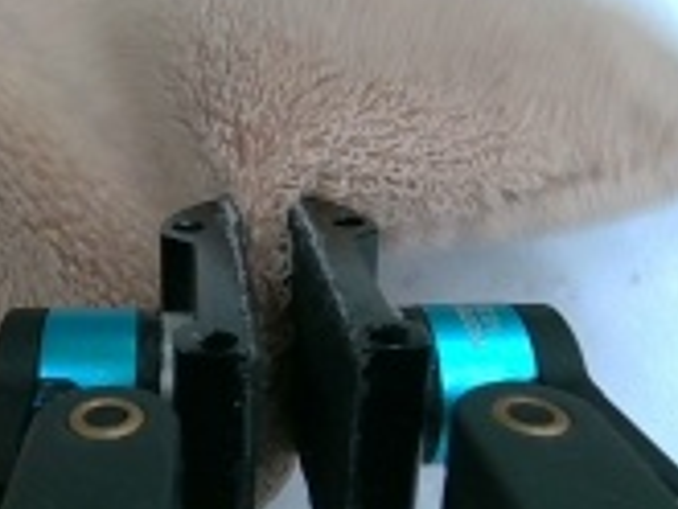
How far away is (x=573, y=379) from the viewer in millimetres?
88

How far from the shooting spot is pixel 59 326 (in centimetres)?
8.5

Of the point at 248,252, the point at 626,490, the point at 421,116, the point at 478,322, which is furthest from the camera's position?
the point at 421,116

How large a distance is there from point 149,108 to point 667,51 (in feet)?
0.340

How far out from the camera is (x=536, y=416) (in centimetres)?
7.8

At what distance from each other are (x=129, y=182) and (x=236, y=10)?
42 millimetres

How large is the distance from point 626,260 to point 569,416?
115 millimetres

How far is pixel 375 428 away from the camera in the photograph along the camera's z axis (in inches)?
3.31

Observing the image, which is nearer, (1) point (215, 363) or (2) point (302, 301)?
(1) point (215, 363)

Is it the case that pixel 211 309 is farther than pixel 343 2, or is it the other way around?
pixel 343 2

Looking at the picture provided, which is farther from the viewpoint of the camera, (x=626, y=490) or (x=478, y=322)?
(x=478, y=322)

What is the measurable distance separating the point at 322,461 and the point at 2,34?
0.119 metres

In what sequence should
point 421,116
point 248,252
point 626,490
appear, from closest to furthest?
point 626,490
point 248,252
point 421,116

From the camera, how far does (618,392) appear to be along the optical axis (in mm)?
173

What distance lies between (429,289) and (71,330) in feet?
0.328

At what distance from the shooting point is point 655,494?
69 mm

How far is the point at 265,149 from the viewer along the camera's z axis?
14.7 centimetres

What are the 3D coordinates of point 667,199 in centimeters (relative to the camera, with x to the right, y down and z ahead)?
(5.9, -1.0, 17.7)

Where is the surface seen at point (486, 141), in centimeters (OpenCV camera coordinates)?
(2.5, -2.0, 16.7)

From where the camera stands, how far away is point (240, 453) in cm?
8.3

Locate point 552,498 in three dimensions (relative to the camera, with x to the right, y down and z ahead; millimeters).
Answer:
(15, 17, 67)

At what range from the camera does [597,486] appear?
0.069 metres

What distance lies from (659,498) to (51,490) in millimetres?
43
